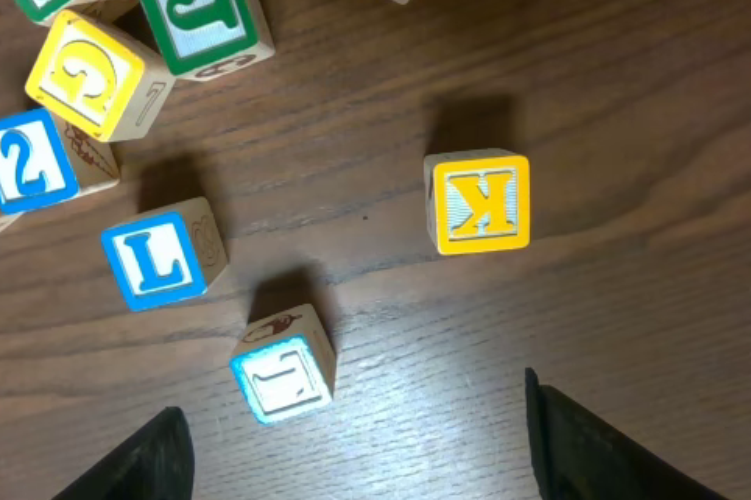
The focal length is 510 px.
<question>in the photo, which way should the gripper shift sideways to get out of the way of the cube at (477, 179)?</question>
<answer>left</answer>
<question>moving the gripper 2.3 inches forward: do the fingertips end up short of the cube at (477, 179)?</question>
<answer>yes</answer>
